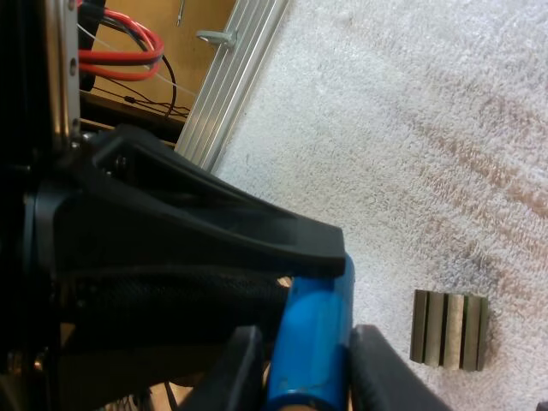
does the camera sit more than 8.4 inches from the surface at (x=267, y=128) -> yes
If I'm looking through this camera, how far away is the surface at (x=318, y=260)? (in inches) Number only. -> 5.3
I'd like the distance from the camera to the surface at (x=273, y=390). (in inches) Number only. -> 3.7
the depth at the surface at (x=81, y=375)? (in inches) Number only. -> 5.7
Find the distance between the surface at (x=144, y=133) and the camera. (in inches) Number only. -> 6.1
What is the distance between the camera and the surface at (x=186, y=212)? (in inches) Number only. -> 5.2
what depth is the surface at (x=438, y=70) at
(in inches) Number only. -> 14.0
